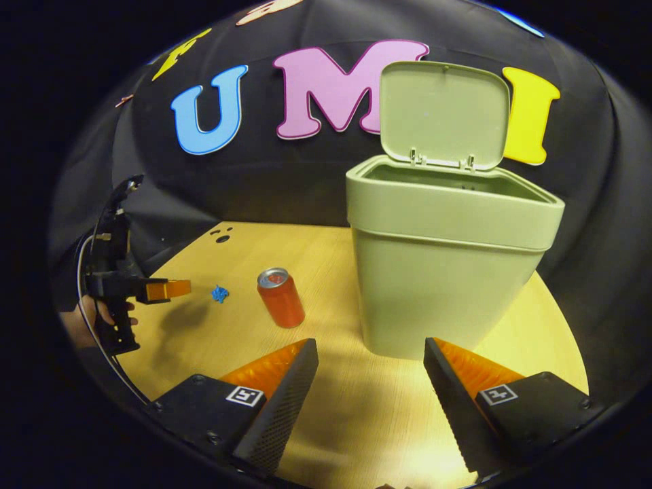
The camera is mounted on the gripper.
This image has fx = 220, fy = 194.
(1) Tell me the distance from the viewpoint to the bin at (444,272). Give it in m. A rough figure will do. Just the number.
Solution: 0.16
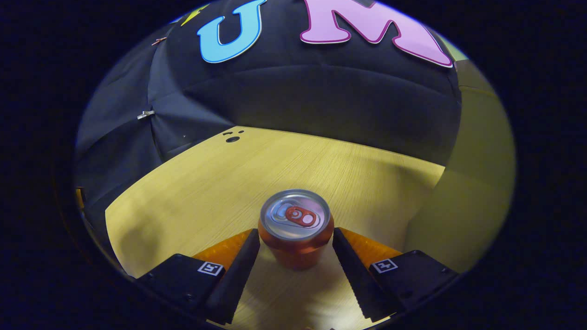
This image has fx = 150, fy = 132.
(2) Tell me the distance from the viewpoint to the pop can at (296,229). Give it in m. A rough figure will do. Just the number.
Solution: 0.09
